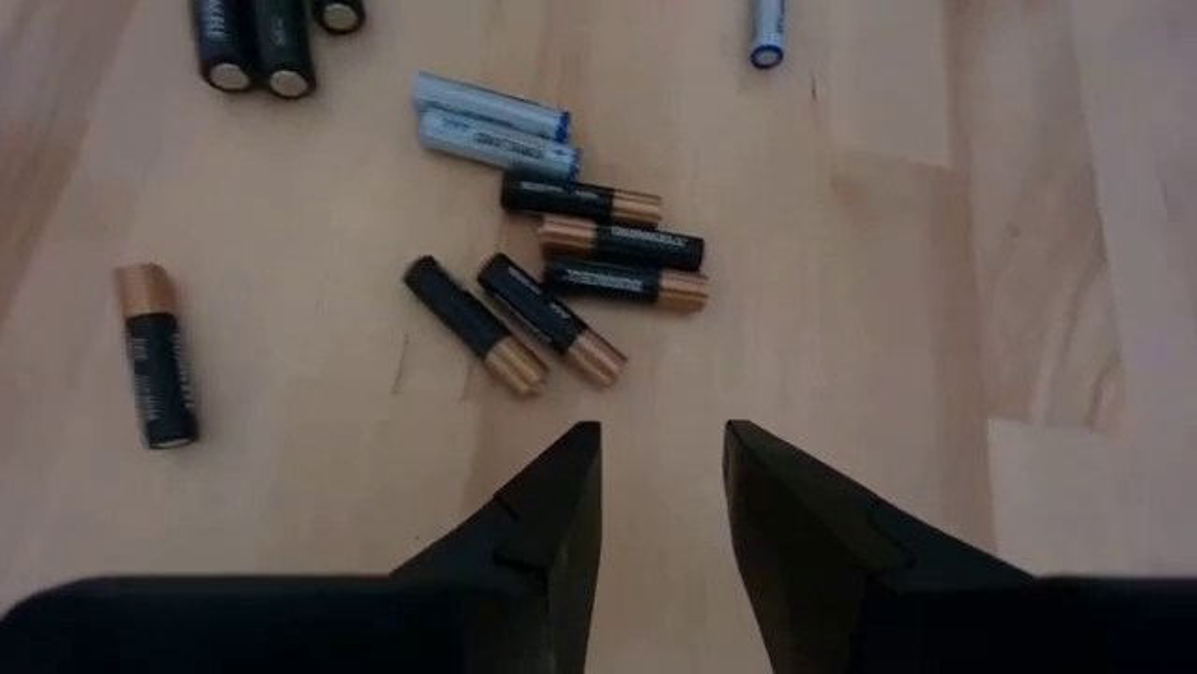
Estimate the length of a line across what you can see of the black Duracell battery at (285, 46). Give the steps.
True size ≈ 1.3 cm
Endpoints: (257, 51), (309, 43)
Apparent size = √((309 - 257)² + (51 - 43)²) = 53 px
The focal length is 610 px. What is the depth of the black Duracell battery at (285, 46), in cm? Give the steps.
Depth = focal length × true size / apparent size = 610 × 1.3 / 53 = 15.0 cm
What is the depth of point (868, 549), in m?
0.062
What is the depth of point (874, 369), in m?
0.167
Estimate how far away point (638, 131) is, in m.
0.177
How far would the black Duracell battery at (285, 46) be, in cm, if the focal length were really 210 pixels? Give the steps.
Depth = focal length × true size / apparent size = 210 × 1.3 / 53 = 5.2 cm
